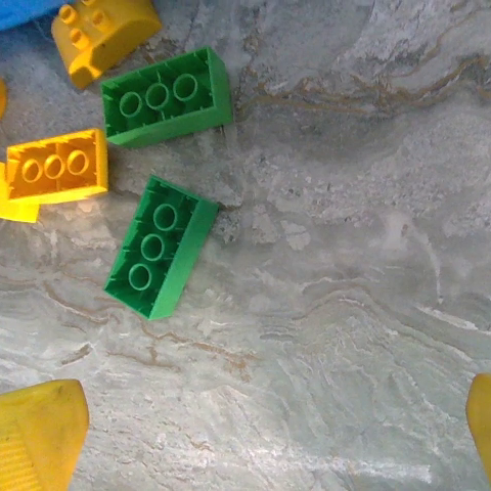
right or left: to end up in the horizontal centre of the frame, which way does the long green brick at [171, 225] move? right
To get the long green brick at [171, 225] over to the yellow brick at [59, 169], would it have to go right or left in the image? left
Looking at the photo, should the gripper move up or down to decrease its distance from the yellow brick at [59, 169]? up
Does pushing the gripper 30 centimeters ahead make its fingertips undershoot the yellow brick at [59, 169]? Return a boolean. false
